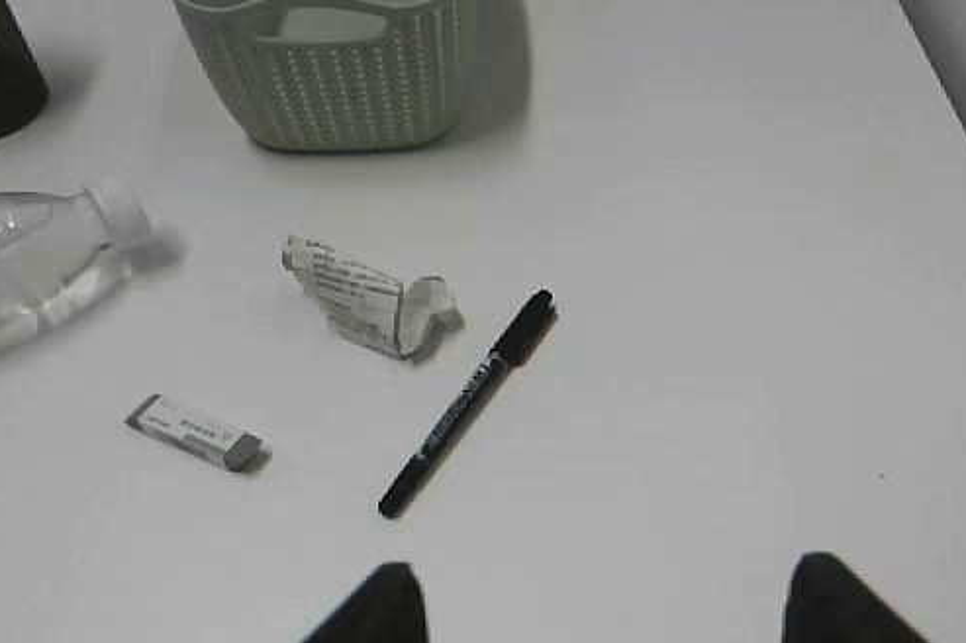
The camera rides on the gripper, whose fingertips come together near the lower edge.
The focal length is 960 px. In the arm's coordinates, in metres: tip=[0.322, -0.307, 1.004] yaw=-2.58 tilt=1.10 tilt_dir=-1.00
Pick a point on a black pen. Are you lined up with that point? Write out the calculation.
Black pen: pixel (510, 351)
Going straight down, the gripper lands: below the image
Offset right in the image ~ -0.043 m
Offset up in the image ~ 0.247 m
Image right, in the arm's axes = (cos(yaw), sin(yaw)) = (cos(-2.58), sin(-2.58)) = (-0.846, -0.533)
Image up, in the arm's axes = (-sin(yaw), cos(yaw)) = (0.533, -0.846)
Move = offset right * image right + offset up * image up = -0.043 * (-0.846, -0.533) + 0.247 * (0.533, -0.846) = (0.168, -0.186) m
Target = tip + move = (0.322, -0.307) + (0.168, -0.186) = (0.490, -0.493) m
Length of the move = sqrt(0.168**2 + (-0.186)**2) = 0.251 m
Lined up (within 0.02 m)? 0.251 >= 0.02, so no
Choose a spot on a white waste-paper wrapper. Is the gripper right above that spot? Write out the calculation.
White waste-paper wrapper: pixel (385, 314)
Going straight down, the gripper lands: below the image
Offset right in the image ~ -0.097 m
Offset up in the image ~ 0.254 m
Image right, in the arm's axes = (cos(yaw), sin(yaw)) = (cos(-2.58), sin(-2.58)) = (-0.846, -0.533)
Image up, in the arm's axes = (-sin(yaw), cos(yaw)) = (0.533, -0.846)
Move = offset right * image right + offset up * image up = -0.097 * (-0.846, -0.533) + 0.254 * (0.533, -0.846) = (0.217, -0.163) m
Target = tip + move = (0.322, -0.307) + (0.217, -0.163) = (0.539, -0.470) m
Length of the move = sqrt(0.217**2 + (-0.163)**2) = 0.271 m
Lined up (within 0.02 m)? 0.271 >= 0.02, so no
